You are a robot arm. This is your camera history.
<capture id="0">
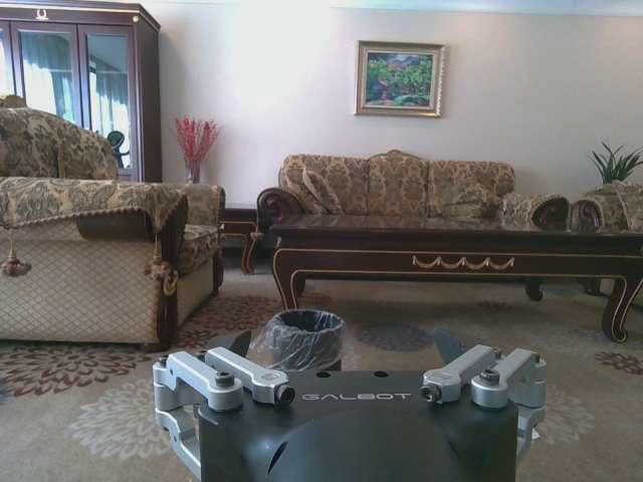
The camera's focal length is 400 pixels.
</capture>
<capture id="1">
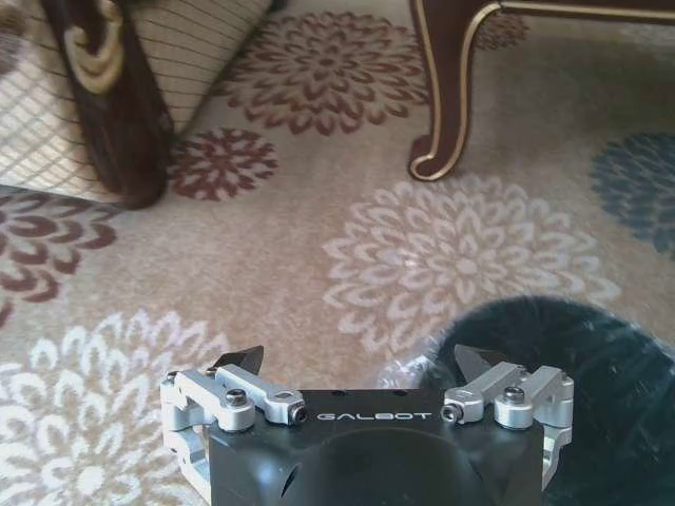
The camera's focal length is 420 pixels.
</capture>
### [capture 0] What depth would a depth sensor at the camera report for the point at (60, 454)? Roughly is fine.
around 1.0 metres

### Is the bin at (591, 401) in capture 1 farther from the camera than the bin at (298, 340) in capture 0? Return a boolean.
false

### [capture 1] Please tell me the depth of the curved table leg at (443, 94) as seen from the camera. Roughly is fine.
around 0.6 metres

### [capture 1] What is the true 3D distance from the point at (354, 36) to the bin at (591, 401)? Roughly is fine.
around 1.1 metres

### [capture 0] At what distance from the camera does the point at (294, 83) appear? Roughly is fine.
around 3.6 metres

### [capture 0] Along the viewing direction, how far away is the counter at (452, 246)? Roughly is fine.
around 1.7 metres

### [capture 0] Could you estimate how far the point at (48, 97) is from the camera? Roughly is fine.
around 3.2 metres

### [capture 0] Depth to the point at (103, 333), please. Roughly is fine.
around 1.5 metres

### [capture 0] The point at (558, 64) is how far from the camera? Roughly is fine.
around 3.6 metres

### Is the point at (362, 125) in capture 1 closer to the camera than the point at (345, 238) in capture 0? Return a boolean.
true

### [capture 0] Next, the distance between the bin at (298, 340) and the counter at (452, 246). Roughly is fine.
around 0.9 metres

